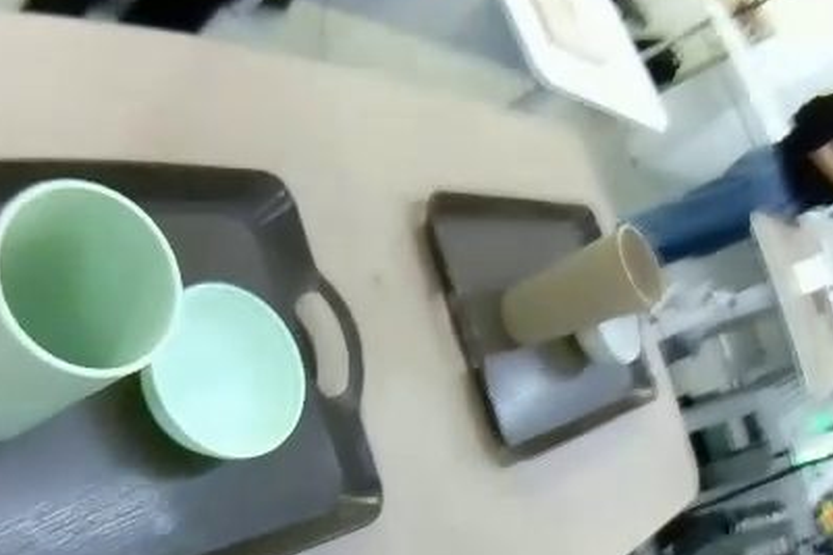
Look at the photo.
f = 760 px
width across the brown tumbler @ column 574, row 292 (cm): 7
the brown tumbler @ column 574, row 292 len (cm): 17
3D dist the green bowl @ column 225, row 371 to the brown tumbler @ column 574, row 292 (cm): 39
